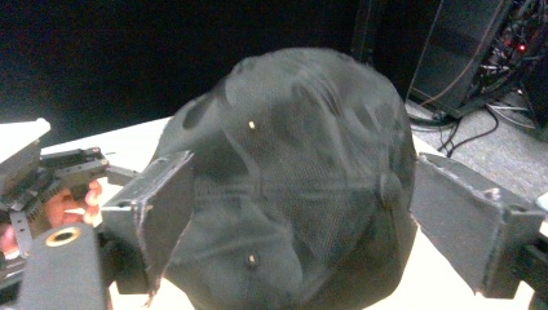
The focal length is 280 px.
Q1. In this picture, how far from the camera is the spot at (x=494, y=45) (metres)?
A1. 1.426 metres.

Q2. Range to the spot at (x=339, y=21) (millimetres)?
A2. 1308 millimetres.

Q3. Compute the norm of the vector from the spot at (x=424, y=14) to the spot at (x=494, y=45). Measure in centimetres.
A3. 50.8 centimetres.

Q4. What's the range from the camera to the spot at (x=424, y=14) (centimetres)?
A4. 122.8 centimetres.

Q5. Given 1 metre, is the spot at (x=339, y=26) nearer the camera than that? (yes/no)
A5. No.

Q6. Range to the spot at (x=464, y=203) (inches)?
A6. 2.8 inches.

